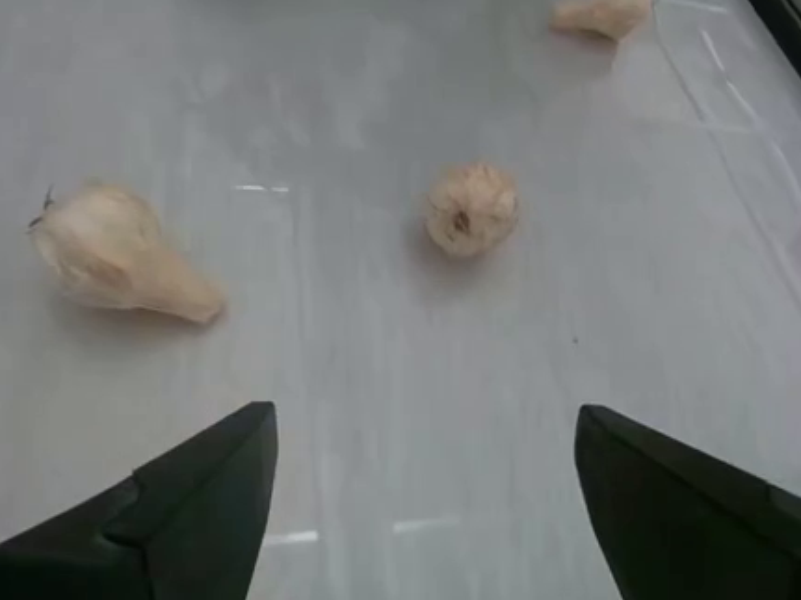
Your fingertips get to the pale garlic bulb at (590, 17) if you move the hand 12.8 centimetres right, 10.3 centimetres up and 33.7 centimetres forward.
